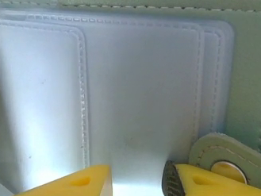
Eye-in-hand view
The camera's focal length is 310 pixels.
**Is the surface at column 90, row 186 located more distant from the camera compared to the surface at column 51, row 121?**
No.

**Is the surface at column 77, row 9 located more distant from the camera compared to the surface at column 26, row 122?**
No.

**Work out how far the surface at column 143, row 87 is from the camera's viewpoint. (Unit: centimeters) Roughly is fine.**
Looks like 9 cm.

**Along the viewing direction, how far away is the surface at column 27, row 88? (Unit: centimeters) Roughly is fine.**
I'd estimate 10 cm.

